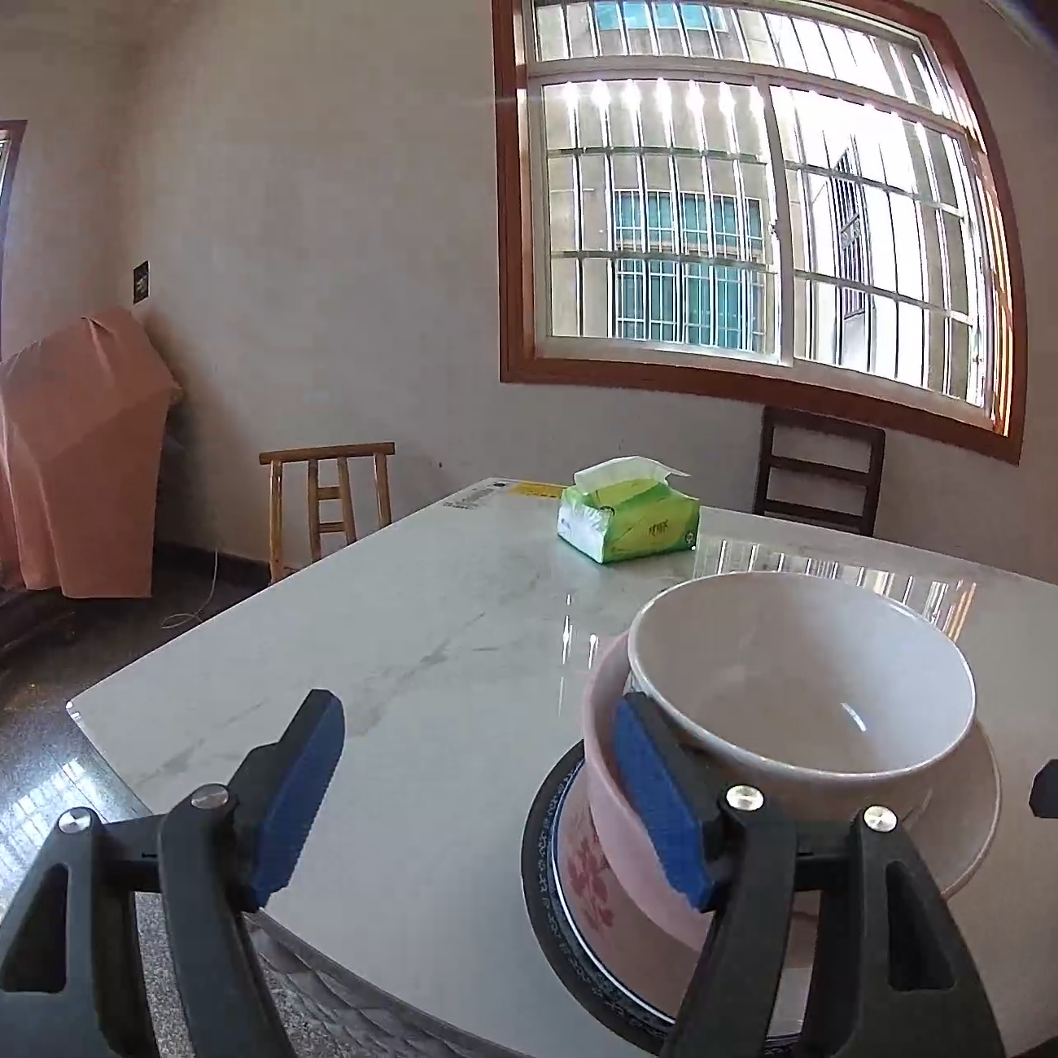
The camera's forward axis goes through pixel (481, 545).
Using a camera-centered coordinate system with x right, y down, z forward, where is the yellow warning sticker, in centimeters?
Answer:
(10.1, -11.1, 76.1)
Write the position of the green tissue pack relative to the camera as x, y, z, in centimeters, using the axes x right, y down, z forward.
Answer:
(14.4, -5.1, 49.1)
